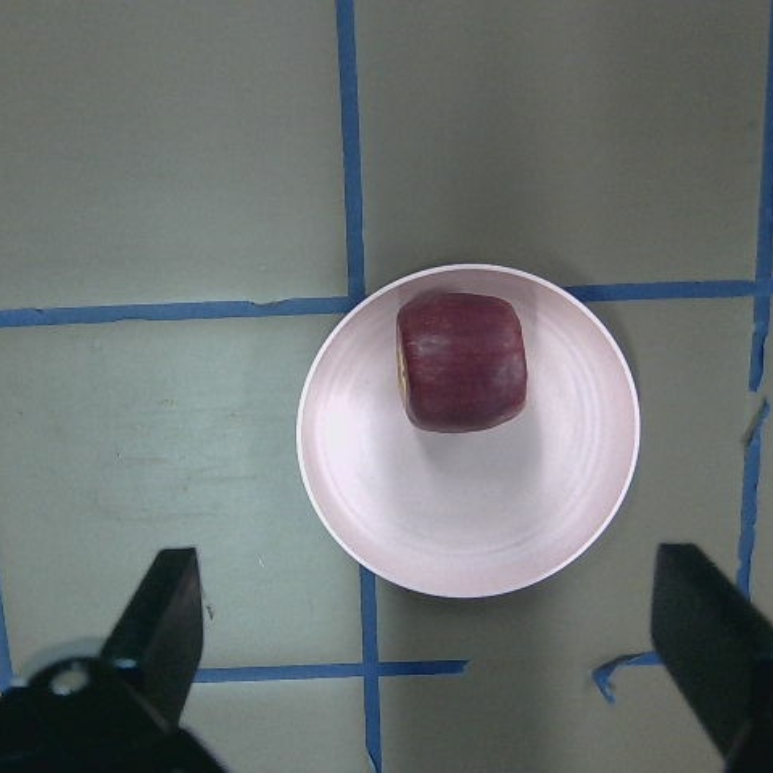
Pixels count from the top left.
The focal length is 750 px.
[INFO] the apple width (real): 6.6 centimetres
